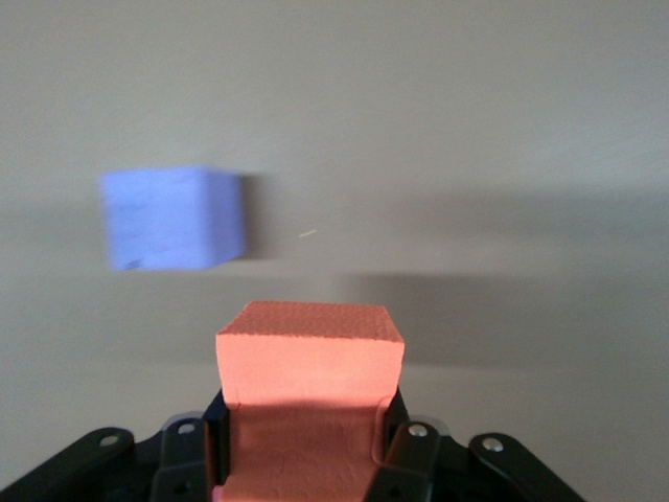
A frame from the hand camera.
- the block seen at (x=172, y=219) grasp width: 5.7 cm
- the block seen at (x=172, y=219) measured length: 8.3 cm
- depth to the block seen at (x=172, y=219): 22.7 cm
